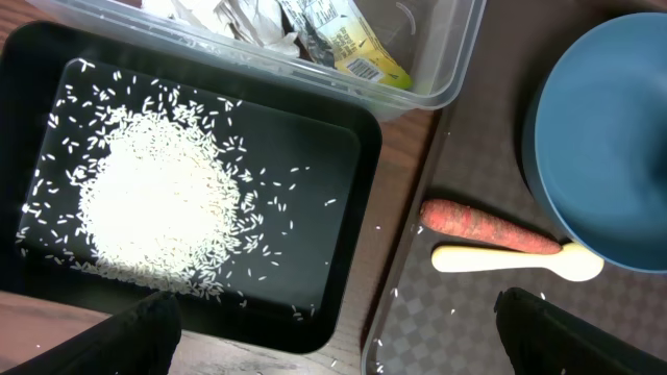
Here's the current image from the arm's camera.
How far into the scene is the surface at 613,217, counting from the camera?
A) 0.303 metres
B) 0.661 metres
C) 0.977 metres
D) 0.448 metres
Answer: A)
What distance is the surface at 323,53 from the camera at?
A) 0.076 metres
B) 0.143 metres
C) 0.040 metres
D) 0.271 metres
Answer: D)
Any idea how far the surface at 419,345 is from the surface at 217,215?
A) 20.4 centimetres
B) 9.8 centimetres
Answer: A)
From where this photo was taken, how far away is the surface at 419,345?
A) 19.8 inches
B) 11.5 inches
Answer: B)
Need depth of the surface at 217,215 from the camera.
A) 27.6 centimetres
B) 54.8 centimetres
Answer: A)
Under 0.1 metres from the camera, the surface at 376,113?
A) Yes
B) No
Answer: B)
